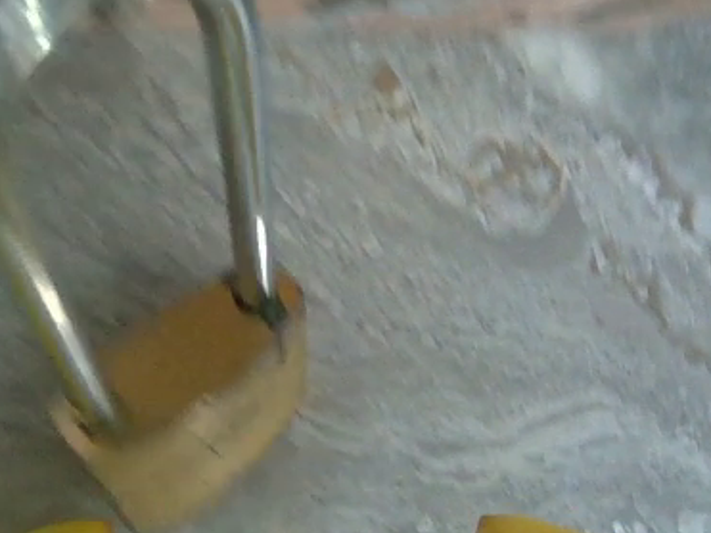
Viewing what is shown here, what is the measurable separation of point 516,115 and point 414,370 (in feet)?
0.152

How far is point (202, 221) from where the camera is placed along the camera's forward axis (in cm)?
10.1

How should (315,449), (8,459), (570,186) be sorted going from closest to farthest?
(8,459) → (315,449) → (570,186)

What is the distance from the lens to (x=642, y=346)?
150 mm

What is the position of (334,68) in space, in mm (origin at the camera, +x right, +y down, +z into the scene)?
(-3, -29, 112)

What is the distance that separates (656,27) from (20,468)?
134 millimetres

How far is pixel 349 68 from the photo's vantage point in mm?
113

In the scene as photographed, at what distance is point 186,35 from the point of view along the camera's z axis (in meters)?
0.099

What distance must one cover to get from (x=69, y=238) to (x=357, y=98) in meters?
0.048

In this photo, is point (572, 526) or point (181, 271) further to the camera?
point (572, 526)

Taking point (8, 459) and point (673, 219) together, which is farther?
point (673, 219)

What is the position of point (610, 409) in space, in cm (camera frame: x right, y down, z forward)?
(4.7, 2.7, 14.6)

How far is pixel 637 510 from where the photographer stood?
0.151 metres

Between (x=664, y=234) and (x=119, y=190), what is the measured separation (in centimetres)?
10.6

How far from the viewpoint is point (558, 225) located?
0.137 m

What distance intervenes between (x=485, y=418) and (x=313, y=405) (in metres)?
0.034

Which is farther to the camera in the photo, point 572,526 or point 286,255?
point 572,526

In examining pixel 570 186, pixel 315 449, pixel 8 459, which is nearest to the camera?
pixel 8 459

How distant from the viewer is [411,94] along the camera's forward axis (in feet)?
0.391

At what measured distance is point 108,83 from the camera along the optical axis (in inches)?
3.70

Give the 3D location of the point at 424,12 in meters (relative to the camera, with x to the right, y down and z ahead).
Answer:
(0.010, -0.038, 0.116)

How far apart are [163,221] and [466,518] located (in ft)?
0.236

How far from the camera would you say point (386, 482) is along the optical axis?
0.392 feet
